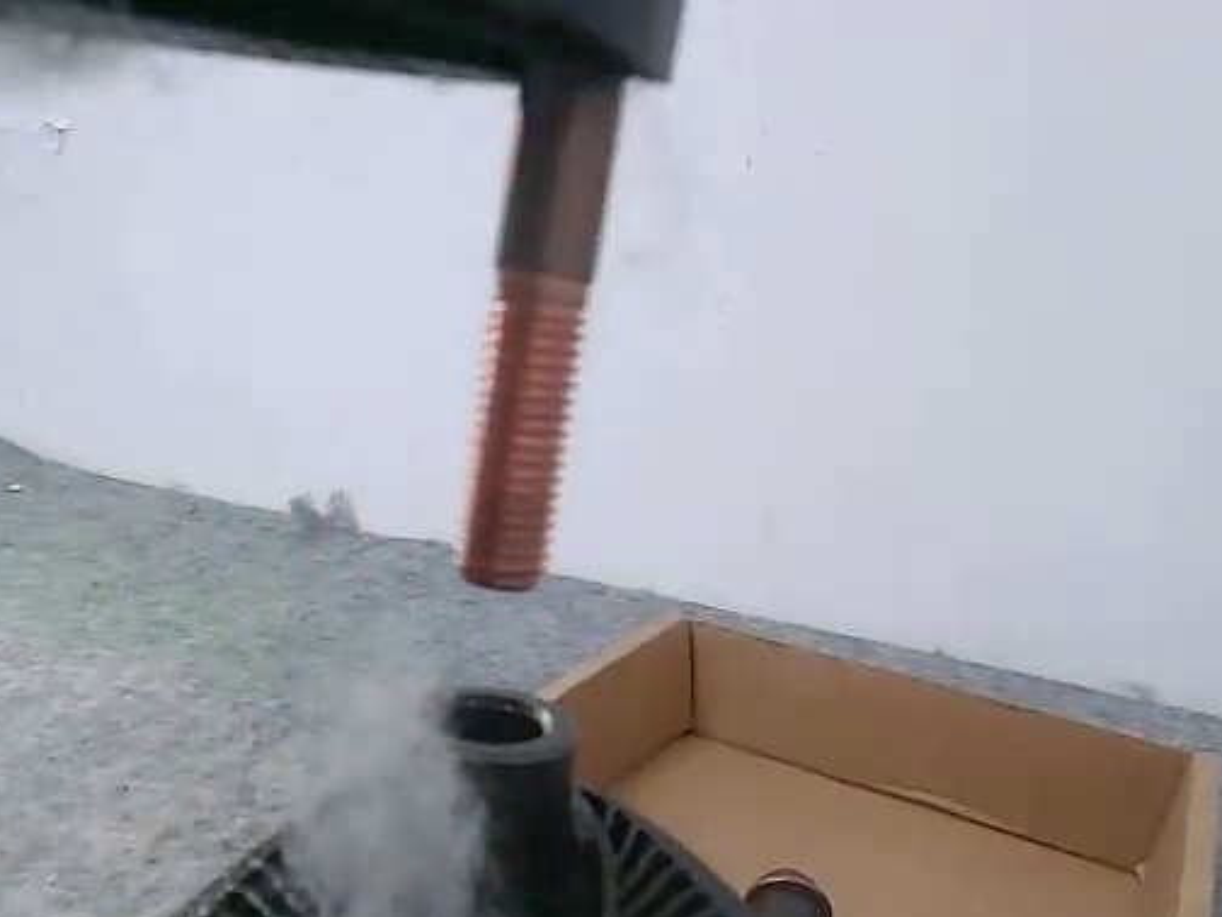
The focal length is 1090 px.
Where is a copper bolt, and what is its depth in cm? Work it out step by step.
Pixel: (568, 110)
Endpoints: (503, 587), (574, 70)
Apparent span = sqrt((574 - 503)^2 + (587 - 70)^2) = 522 px
True span: about 4.7 cm
Distance = focal length * true span / apparent span = 1090 * 4.7 / 522 = 9.8 cm
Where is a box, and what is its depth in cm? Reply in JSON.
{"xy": [973, 830], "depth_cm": 30.0}
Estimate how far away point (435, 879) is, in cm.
10.0
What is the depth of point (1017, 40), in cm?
35.0
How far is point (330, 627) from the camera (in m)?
0.419
